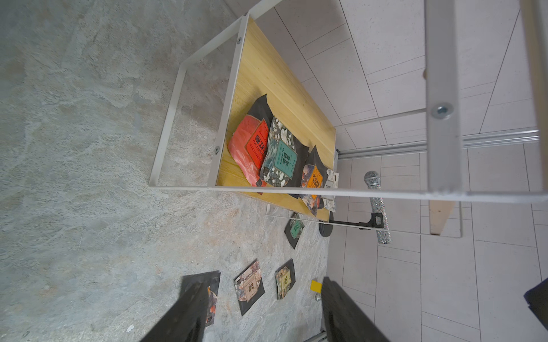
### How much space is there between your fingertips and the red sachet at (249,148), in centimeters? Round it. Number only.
15

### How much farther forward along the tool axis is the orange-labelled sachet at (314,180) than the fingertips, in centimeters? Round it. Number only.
23

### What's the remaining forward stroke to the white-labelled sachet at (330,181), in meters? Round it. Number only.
0.28

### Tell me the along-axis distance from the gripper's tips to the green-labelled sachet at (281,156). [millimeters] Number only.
174

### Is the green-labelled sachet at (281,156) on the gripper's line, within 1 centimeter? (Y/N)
N

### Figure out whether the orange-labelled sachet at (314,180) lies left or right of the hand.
right

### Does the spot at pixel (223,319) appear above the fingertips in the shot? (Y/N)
N

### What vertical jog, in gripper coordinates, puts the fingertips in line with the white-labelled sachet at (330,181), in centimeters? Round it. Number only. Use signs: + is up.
-9

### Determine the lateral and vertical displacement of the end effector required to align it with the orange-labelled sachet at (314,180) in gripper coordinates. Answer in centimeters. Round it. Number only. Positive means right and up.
(8, -6)

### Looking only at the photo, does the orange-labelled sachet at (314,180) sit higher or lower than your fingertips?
higher

